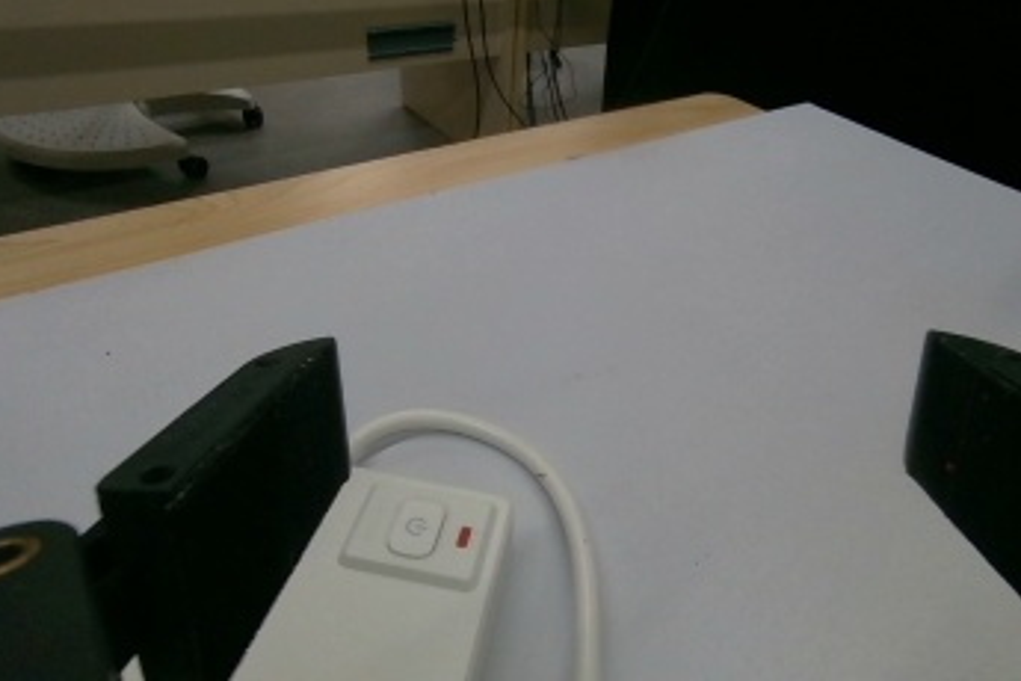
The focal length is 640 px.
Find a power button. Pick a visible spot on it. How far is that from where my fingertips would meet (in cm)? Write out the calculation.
Where the fingertips would meet: pixel (614, 368), depth ≈ 11.4 cm
Power button: pixel (421, 513), depth ≈ 18.7 cm
Forward = object depth − fingertip depth = 18.7 − 11.4 = 7.3 cm
Right of the fingertips ≈ -5.0 cm
Down from the fingertips ≈ 4.7 cm
Straight-line distance = √(forward² + right² + down²) = √(7.3² + (-5.0)² + 4.7²) = 10.0 cm
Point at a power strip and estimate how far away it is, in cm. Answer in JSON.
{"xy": [383, 611], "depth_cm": 16.5}
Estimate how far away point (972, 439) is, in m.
0.085
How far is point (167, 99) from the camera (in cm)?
166.3
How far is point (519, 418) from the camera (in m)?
0.255
